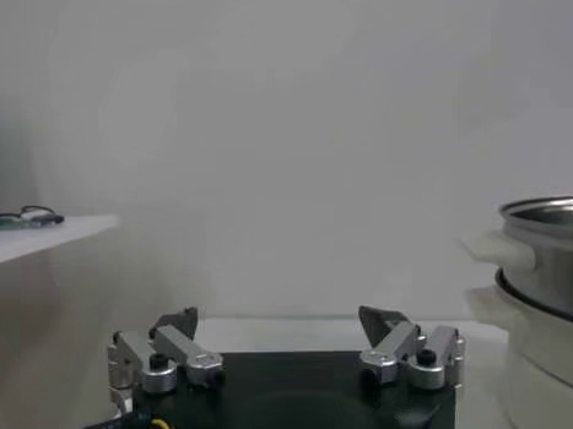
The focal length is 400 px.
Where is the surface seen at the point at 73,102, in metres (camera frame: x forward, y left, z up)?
(0.743, 0.409, 0.214)

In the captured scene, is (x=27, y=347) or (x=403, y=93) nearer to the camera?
(x=403, y=93)

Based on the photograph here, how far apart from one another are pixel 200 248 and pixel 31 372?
489 millimetres

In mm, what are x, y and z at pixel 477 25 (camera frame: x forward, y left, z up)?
(634, -290, 288)

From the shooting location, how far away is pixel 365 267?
707mm

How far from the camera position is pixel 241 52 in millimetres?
687

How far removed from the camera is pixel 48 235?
1.598 ft

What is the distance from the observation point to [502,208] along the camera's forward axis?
438 mm

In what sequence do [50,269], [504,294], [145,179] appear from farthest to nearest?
1. [50,269]
2. [145,179]
3. [504,294]

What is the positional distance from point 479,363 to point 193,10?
70.6 centimetres

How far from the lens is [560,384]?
33.5 centimetres

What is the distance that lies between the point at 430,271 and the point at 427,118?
9.93 inches

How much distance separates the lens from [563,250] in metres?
0.318

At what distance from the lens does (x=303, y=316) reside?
730 millimetres

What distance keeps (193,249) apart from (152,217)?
9.9 cm

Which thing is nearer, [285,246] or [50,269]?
[285,246]

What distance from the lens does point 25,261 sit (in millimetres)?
797

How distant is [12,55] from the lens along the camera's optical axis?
2.453ft

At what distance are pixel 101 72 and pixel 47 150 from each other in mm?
190

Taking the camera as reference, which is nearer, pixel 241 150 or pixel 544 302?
pixel 544 302

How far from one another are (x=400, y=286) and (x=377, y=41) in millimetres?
406

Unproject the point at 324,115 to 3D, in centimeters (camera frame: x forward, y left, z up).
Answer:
(68.2, -6.2, 16.5)

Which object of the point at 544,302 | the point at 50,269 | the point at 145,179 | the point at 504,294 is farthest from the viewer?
the point at 50,269
